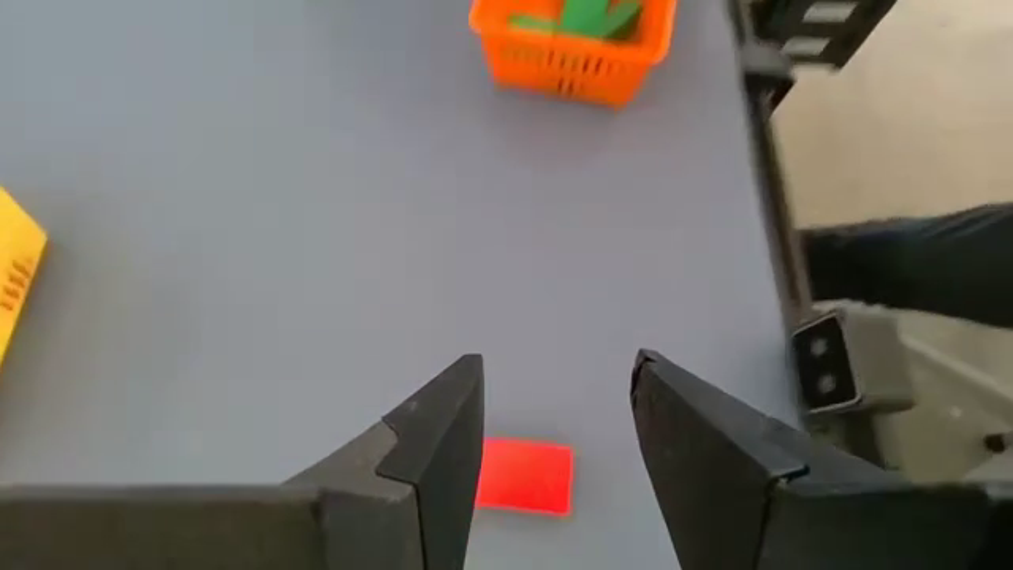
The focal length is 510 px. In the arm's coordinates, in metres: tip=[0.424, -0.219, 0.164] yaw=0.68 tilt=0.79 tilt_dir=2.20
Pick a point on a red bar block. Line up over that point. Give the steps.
Red bar block: at (526, 474)
Spot straight below the gripper: (516, 463)
Error right in the image ≈ 0.004 m
Error up in the image ≈ -0.005 m
Image right, in the arm's axes = (cos(yaw), sin(yaw)) = (cos(0.68), sin(0.68)) = (0.778, 0.629)
Image up, in the arm's axes = (-sin(yaw), cos(yaw)) = (-0.629, 0.778)
Move = error right · image right + error up · image up = 0.004 · (0.778, 0.629) + (-0.005) · (-0.629, 0.778) = (0.006, -0.001) m
New position = tip + move = (0.424, -0.219) + (0.006, -0.001) = (0.430, -0.220) m
Length of the move = √(0.006² + (-0.001)²) = 0.006 m
Lined up already (within 0.02 m)? 0.006 < 0.02, so yes
